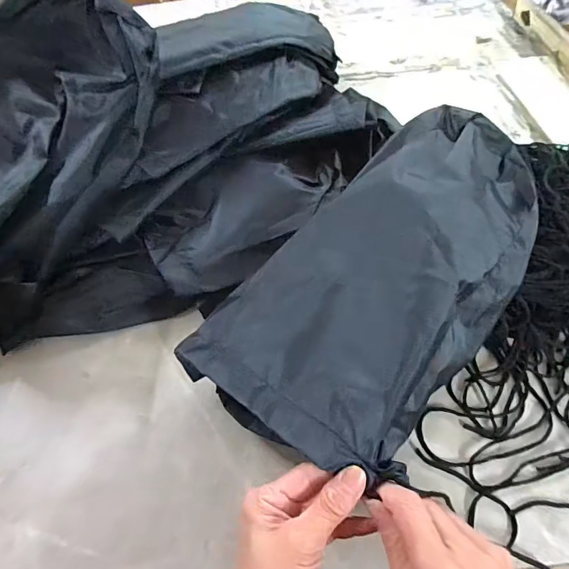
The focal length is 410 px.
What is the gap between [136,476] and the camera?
402mm

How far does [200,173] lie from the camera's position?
0.540 meters

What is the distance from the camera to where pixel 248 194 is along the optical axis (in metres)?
0.526

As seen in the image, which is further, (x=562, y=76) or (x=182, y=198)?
(x=562, y=76)

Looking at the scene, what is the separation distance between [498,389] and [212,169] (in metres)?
0.428

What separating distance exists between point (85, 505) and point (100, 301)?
0.717ft

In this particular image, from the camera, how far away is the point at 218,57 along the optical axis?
553mm

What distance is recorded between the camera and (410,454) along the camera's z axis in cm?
39.3

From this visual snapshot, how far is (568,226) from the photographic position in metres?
0.462

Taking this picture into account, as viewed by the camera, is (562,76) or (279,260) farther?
(562,76)

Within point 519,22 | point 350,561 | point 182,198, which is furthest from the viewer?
point 519,22

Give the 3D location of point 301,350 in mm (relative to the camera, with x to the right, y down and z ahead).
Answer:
(13, 53, 324)

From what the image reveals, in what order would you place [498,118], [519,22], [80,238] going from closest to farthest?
[80,238], [498,118], [519,22]

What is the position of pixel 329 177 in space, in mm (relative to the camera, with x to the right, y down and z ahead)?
(62, -145, 558)

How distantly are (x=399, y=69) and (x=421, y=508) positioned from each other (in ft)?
2.592

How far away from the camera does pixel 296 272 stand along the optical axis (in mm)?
378

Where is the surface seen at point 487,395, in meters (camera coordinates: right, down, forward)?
(0.208, 0.113, 0.420)

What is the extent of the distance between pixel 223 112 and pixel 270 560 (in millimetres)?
507

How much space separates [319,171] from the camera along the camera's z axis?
1.861 ft

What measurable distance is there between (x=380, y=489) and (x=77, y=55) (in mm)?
596

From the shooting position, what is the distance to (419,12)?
918mm

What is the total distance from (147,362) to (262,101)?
1.248ft
